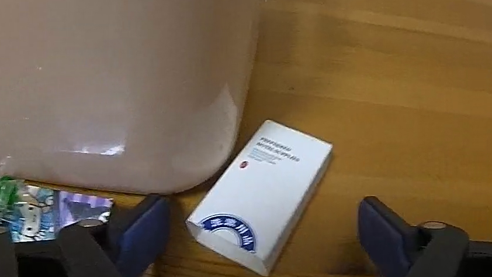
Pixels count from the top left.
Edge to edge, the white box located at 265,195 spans 3.3 cm.
